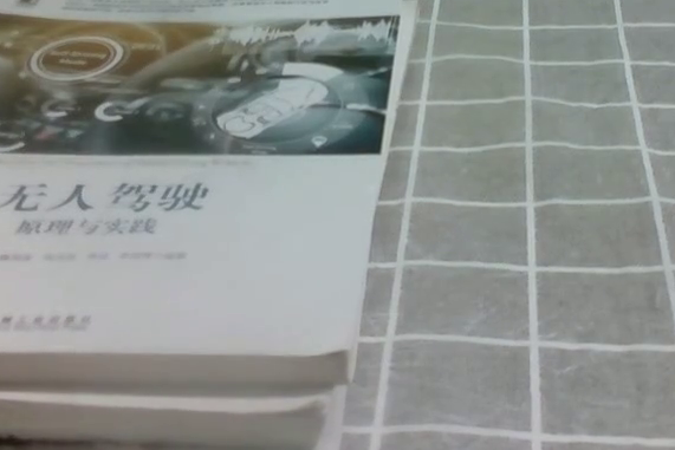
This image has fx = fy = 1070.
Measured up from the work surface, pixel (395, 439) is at 0.0 cm.
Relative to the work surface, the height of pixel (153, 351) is 2.1 cm.
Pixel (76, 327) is 2.1 cm above the work surface.
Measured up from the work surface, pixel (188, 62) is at 2.4 cm.
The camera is 24.2 cm above the work surface.
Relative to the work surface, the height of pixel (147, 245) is 2.1 cm.
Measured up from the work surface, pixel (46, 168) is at 2.4 cm.
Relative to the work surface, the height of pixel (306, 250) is 1.9 cm.
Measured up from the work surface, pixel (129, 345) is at 2.1 cm.
